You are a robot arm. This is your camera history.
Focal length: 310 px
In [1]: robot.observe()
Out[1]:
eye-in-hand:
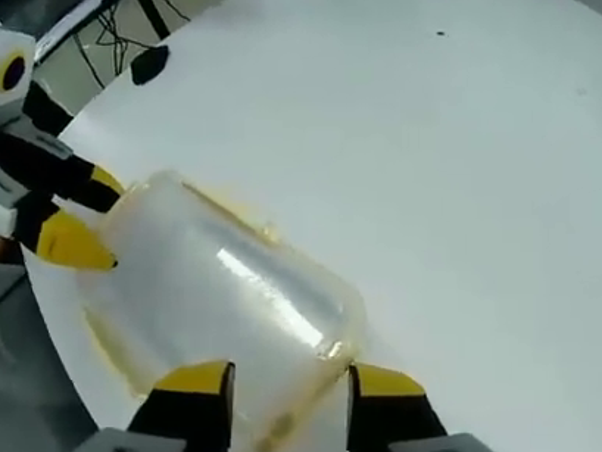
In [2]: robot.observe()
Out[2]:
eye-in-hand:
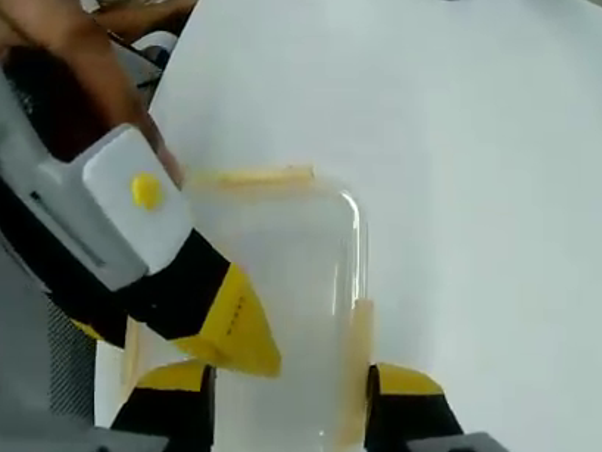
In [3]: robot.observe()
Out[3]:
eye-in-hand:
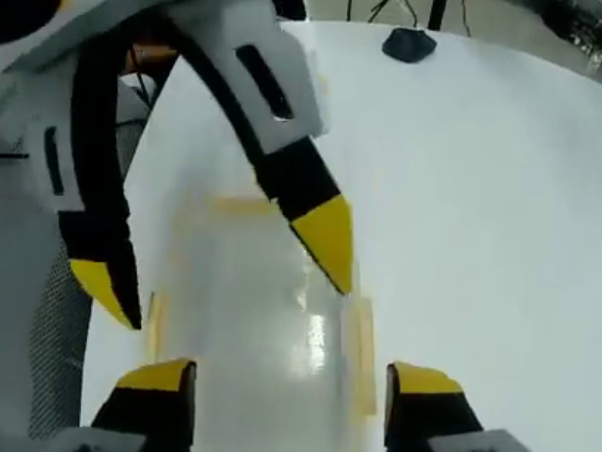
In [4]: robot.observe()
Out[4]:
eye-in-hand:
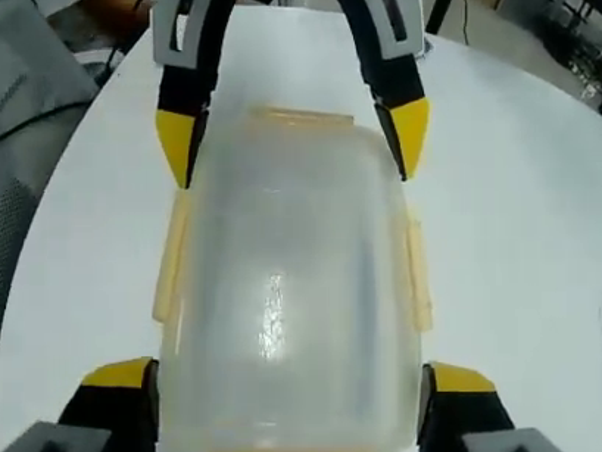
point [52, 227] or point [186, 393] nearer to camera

point [186, 393]

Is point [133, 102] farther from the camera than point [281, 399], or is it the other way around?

point [133, 102]

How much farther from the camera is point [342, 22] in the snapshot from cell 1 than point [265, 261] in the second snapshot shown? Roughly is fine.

17cm

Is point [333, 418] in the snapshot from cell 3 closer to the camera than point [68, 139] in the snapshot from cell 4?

yes

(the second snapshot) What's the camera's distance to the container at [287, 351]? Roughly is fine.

~19cm

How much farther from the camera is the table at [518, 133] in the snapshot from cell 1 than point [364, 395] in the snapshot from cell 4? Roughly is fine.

10cm

